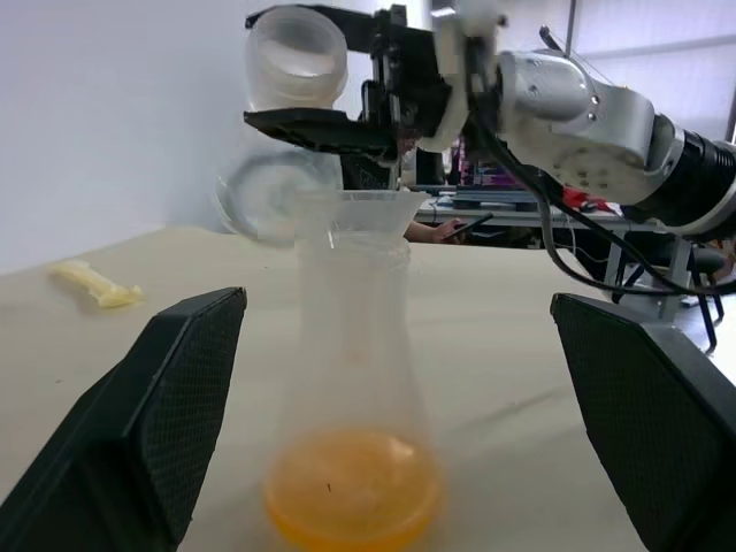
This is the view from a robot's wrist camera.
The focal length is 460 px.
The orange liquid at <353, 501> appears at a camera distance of 216 millimeters.
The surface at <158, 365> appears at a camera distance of 64 millimeters.
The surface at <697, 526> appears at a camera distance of 60 millimeters.
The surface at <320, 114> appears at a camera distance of 239 millimeters.
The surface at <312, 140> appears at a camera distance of 245 millimeters.
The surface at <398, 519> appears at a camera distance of 205 millimeters.
